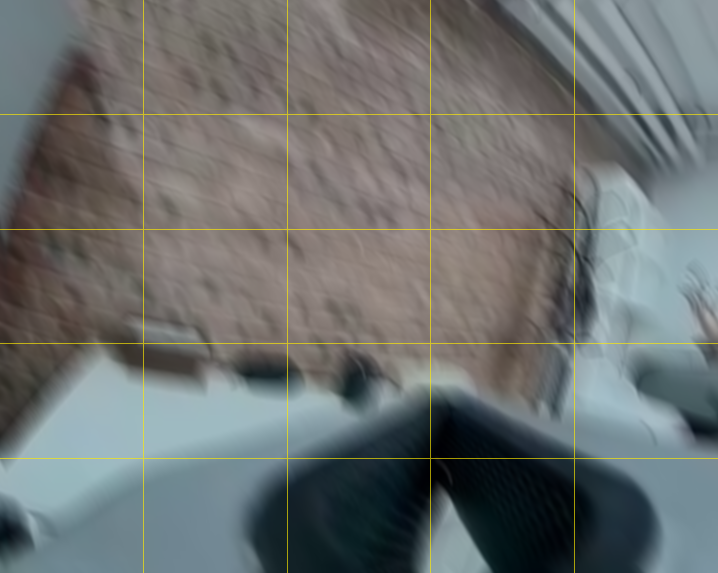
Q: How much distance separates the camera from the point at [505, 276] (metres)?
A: 1.43 m.
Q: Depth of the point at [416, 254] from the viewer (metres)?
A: 1.21 m.
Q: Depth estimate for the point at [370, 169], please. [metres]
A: 1.08 m.
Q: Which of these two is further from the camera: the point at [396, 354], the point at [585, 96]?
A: The point at [585, 96].
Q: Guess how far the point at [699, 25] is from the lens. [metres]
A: 0.93 m.
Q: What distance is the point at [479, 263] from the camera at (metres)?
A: 1.35 m.
